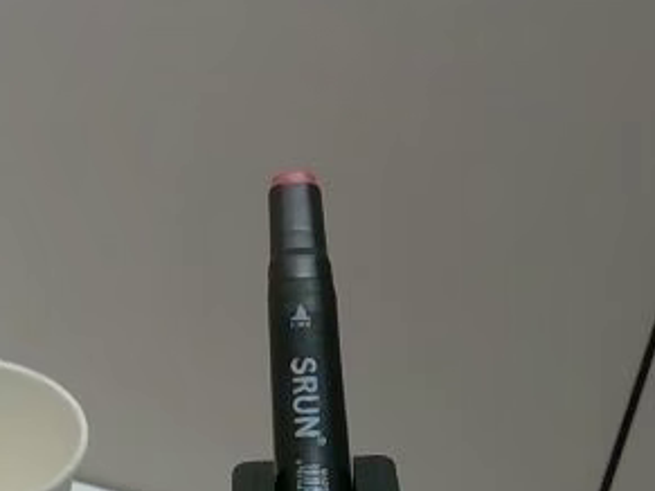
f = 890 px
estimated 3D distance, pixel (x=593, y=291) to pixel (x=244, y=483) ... 24.9 centimetres
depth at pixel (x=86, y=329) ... 41.1 centimetres
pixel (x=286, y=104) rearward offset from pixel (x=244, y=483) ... 20.7 centimetres
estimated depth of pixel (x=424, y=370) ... 39.3 centimetres
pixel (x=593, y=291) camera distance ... 36.9 centimetres
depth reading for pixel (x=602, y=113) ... 34.4 centimetres
